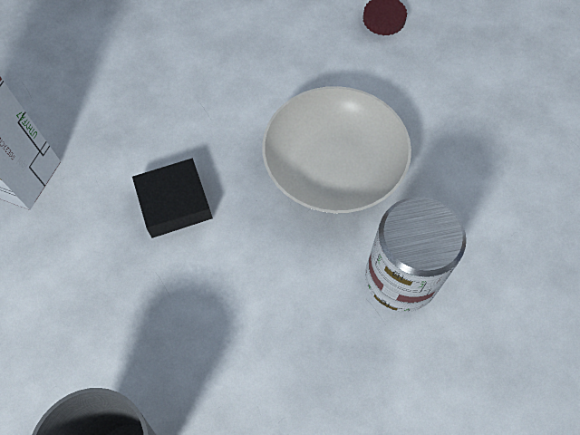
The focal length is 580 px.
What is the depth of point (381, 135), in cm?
64.3
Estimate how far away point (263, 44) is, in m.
0.72
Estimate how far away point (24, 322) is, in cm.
56.9
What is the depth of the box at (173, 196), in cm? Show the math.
Actual size ≈ 6.6 cm
Edge pixels: (141, 207), (202, 188)
Apparent size = √((202 - 141)² + (207 - 188)²) = 64 px
Depth = focal length × actual size / apparent size = 580 × 6.6 / 64 = 59.8 cm
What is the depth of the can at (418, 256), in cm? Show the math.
Actual size ≈ 6.8 cm
Edge pixels: (374, 241), (453, 268)
Apparent size = √((453 - 374)² + (268 - 241)²) = 83 px
Depth = focal length × actual size / apparent size = 580 × 6.8 / 83 = 47.5 cm
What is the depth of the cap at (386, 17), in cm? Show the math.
Actual size ≈ 5.4 cm
Edge pixels: (362, 17), (406, 17)
Apparent size = 406 - 362 = 44 px
Depth = focal length × actual size / apparent size = 580 × 5.4 / 44 = 71.2 cm
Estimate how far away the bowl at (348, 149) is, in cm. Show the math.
Actual size ≈ 15.7 cm
Edge pixels: (262, 149), (410, 149)
Apparent size = 410 - 262 = 148 px
Depth = focal length × actual size / apparent size = 580 × 15.7 / 148 = 61.5 cm
